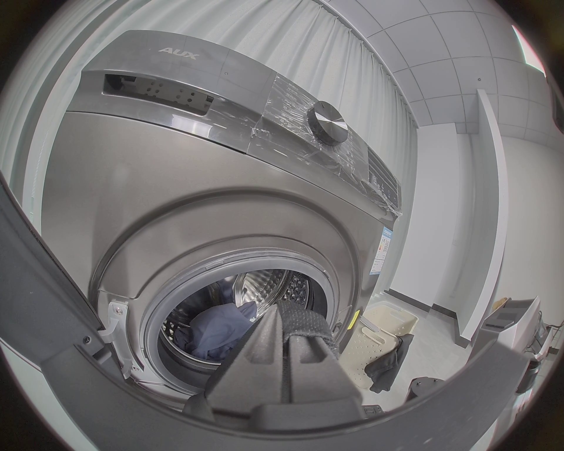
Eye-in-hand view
Is the surface at column 247, row 126 further back in the scene than the surface at column 362, row 245?
No.
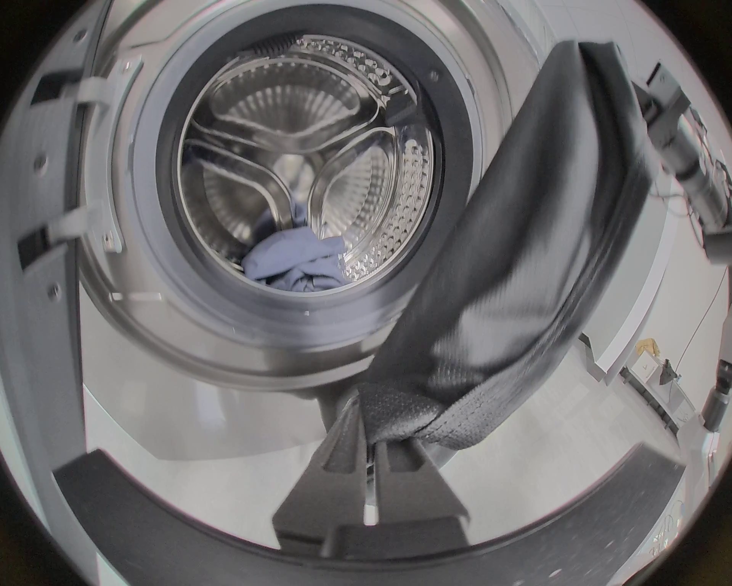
Is the surface at column 186, row 301 further back in the scene than the surface at column 209, row 158?
No.
